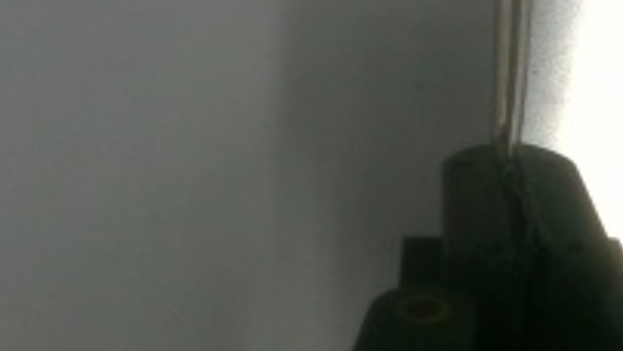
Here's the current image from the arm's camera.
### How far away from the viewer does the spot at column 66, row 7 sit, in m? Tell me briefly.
The spot at column 66, row 7 appears at a camera distance of 0.14 m.

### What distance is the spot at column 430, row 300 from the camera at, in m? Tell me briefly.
The spot at column 430, row 300 lies at roughly 0.07 m from the camera.

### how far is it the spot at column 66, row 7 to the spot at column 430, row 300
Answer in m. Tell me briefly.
Straight-line distance, the spot at column 66, row 7 to the spot at column 430, row 300: 0.10 m.

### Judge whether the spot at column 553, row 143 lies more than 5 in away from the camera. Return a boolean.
false

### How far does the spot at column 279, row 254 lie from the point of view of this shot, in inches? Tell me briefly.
The z-distance from the camera to the spot at column 279, row 254 is 6 in.

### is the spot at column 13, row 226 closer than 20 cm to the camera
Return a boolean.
true

